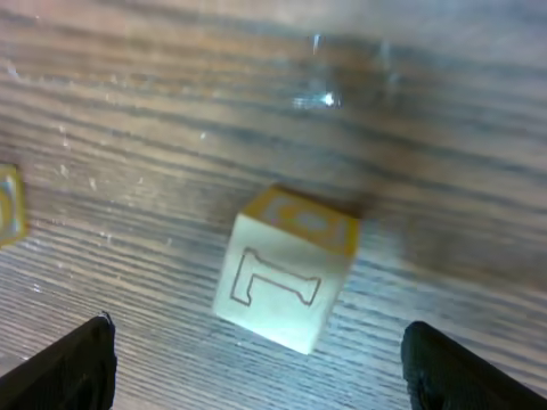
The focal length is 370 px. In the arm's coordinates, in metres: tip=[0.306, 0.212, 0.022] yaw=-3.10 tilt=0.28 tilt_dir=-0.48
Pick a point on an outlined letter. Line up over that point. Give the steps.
Outlined letter: at (288, 273)
Where the gripper would land: (269, 333)
Error right in the image ≈ 0.005 m
Error up in the image ≈ 0.018 m
Image right, in the arm's axes = (cos(yaw), sin(yaw)) = (cos(-3.10), sin(-3.10)) = (-0.999, -0.042)
Image up, in the arm's axes = (-sin(yaw), cos(yaw)) = (0.042, -0.999)
Move = error right × image right + error up × image up = 0.005 × (-0.999, -0.042) + 0.018 × (0.042, -0.999) = (-0.004, -0.018) m
Goal = tip + move = (0.306, 0.212) + (-0.004, -0.018) = (0.302, 0.194) m
Distance to move = √((-0.004)² + (-0.018)²) = 0.018 m
Already lined up (within 0.02 m)? 0.018 < 0.02, so yes
